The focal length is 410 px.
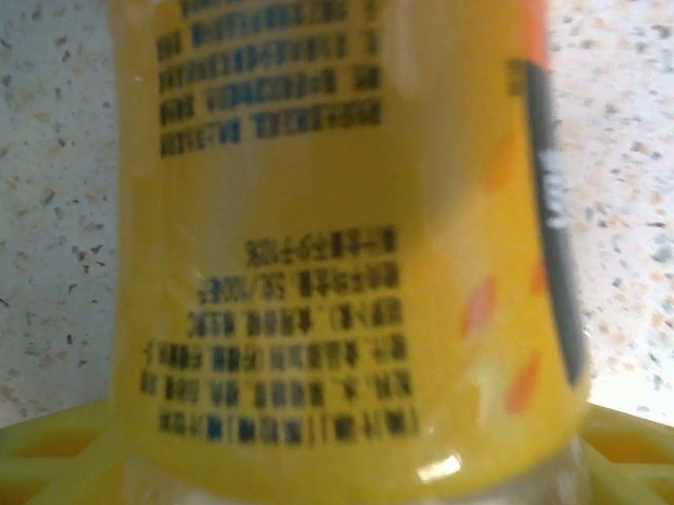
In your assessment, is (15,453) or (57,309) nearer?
(15,453)

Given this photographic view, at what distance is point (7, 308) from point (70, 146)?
41 millimetres

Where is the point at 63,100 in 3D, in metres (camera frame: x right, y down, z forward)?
(-0.061, -0.034, 0.090)

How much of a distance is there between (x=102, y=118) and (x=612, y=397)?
0.438 ft

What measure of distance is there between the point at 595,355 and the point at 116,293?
0.112 meters

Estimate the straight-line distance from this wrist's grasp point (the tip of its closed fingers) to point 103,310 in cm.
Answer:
5.9

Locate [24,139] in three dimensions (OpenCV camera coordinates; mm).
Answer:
(-70, -25, 91)

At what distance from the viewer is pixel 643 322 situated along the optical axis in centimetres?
9.4

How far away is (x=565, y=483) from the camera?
6.0 cm

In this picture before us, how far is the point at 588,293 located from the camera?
0.306 ft

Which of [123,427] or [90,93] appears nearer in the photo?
[123,427]

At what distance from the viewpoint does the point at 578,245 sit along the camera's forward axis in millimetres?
92

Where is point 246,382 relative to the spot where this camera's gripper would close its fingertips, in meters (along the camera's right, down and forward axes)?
(-0.013, -0.017, -0.038)

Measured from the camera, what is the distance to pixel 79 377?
9.6 cm

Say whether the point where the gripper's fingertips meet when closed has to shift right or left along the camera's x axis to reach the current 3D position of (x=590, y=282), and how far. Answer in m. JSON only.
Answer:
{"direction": "right", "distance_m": 0.057}

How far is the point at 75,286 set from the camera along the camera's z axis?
0.309ft

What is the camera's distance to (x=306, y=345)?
2.20 inches

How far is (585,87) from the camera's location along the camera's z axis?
8.9 cm

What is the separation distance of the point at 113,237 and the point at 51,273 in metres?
0.017

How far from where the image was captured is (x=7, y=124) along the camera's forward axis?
0.091m

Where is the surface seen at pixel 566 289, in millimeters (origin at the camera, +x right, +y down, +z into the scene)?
(51, 9, 91)

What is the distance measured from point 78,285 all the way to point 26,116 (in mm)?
40

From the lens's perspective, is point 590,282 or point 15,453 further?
point 590,282

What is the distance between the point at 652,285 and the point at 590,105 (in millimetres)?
43
